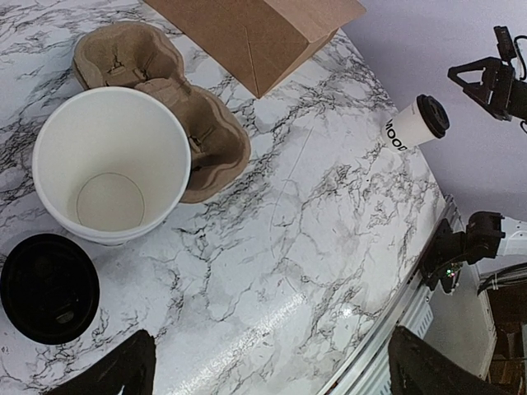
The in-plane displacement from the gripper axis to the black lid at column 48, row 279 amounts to 189 millimetres to the left and 47 millimetres down.
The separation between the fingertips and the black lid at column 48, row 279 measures 207 millimetres.
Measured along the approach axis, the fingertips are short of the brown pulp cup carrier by 232 millimetres.
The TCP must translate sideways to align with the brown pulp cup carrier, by 161 millimetres to the left.
